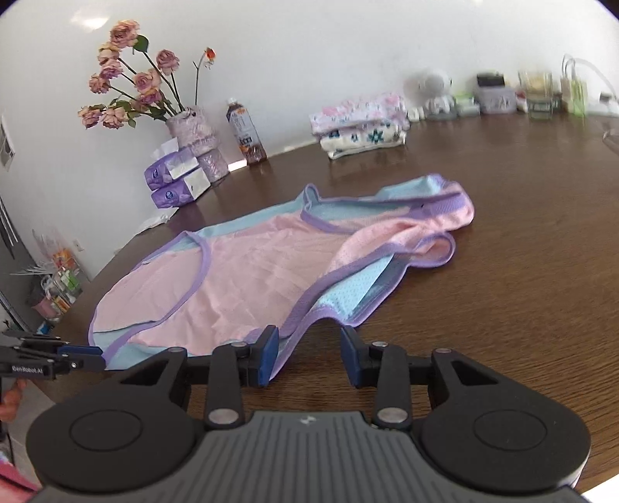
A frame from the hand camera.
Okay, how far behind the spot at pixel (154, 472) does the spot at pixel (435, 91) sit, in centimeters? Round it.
53 centimetres
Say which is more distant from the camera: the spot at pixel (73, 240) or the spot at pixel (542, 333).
the spot at pixel (73, 240)
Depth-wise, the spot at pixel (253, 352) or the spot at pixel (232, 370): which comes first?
the spot at pixel (232, 370)
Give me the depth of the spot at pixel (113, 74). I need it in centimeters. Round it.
50 centimetres
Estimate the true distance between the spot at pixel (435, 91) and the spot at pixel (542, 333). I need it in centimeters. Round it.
65 centimetres
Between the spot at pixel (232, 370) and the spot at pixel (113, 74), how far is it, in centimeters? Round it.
83 centimetres
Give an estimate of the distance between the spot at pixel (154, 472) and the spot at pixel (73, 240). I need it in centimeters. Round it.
204 centimetres
